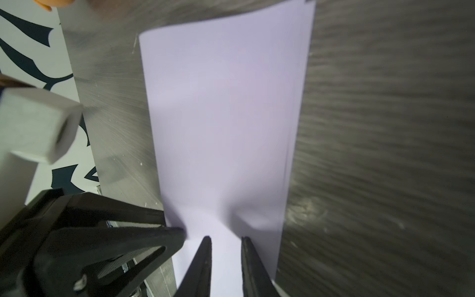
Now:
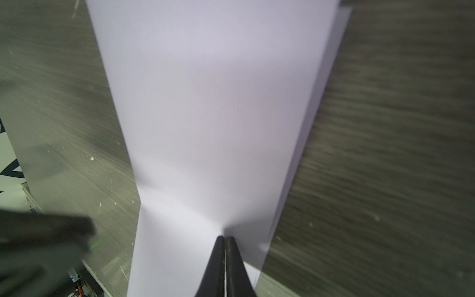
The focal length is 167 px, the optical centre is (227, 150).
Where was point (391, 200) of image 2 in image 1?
[417, 201]
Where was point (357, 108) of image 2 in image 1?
[361, 97]
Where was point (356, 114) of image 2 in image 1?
[361, 103]
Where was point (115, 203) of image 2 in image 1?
[156, 204]
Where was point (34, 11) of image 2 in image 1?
[111, 54]
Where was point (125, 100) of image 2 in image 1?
[163, 112]
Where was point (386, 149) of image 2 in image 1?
[401, 140]
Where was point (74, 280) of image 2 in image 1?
[125, 271]
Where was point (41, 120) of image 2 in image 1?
[111, 135]
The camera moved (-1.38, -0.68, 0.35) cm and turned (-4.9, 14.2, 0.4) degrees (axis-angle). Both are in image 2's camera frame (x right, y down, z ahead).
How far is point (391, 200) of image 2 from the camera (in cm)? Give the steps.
Match in image 1: (417, 201)
Lens distortion: small
Without the rotation = (417, 201) rotated by (4.9, -14.2, -0.4) degrees = (340, 176)
Disparity in x = 340 - 391 = -51 px
Pixels from centre = 340 - 227 = 113 px
Depth = (focal length × move right - pixels from centre × move ahead) / disparity = (167 × (-1.38) - 113 × 0.35) / (-51) = (-230.46 - 39.55) / (-51) = -270.01 / (-51) = 5.3 cm
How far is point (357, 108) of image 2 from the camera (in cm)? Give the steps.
Match in image 1: (361, 97)
Lens distortion: small
Without the rotation = (361, 97) rotated by (4.9, -14.2, -0.4) degrees = (306, 89)
Disparity in x = 306 - 357 = -51 px
Pixels from centre = 306 - 227 = 79 px
Depth = (focal length × move right - pixels from centre × move ahead) / disparity = (167 × (-1.38) - 79 × 0.35) / (-51) = (-230.46 - 27.65) / (-51) = -258.11 / (-51) = 5.1 cm
